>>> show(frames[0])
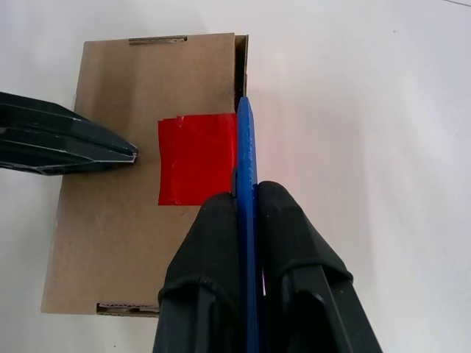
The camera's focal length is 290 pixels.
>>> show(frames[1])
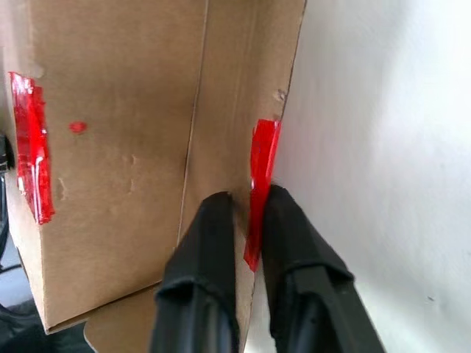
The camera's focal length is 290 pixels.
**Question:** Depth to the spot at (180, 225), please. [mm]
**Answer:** 138 mm.

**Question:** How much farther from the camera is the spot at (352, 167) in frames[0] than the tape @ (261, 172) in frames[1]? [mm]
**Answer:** 124 mm.

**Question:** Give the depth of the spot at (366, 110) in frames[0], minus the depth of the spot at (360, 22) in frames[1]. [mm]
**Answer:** 133 mm.

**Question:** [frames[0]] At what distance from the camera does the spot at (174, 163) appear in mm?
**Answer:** 129 mm.

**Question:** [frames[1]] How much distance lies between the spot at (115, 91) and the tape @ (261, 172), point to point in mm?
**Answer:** 52 mm.

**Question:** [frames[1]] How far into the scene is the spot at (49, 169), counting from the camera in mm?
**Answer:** 88 mm.

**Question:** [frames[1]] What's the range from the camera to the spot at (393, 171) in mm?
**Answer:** 82 mm.

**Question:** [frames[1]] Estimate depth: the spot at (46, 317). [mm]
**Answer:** 121 mm.

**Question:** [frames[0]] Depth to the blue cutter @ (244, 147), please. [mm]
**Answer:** 94 mm.

